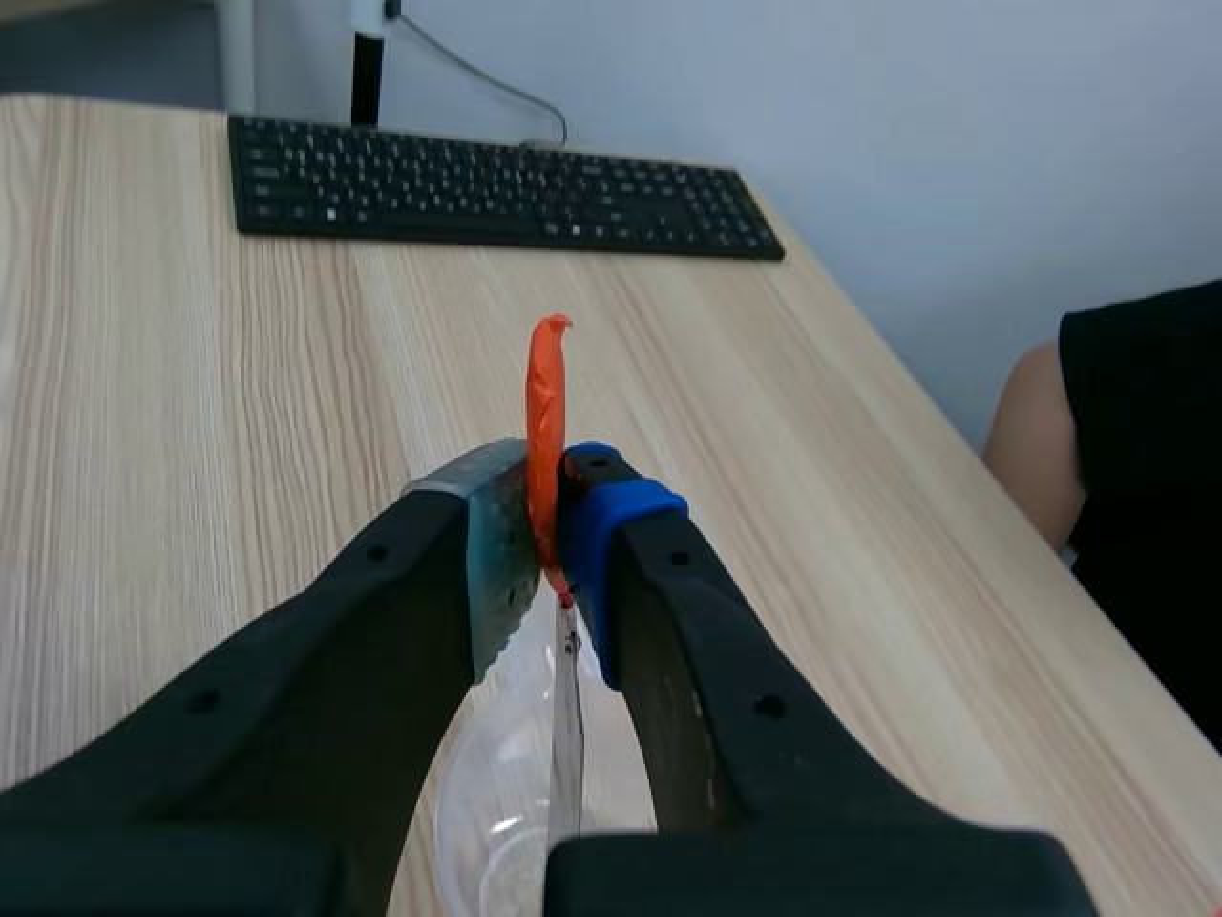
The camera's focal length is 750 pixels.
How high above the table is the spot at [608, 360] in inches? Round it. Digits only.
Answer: 0
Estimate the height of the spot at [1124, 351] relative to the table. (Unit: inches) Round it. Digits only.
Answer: 3
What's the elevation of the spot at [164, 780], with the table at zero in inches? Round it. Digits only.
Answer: 9
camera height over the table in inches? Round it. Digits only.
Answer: 12
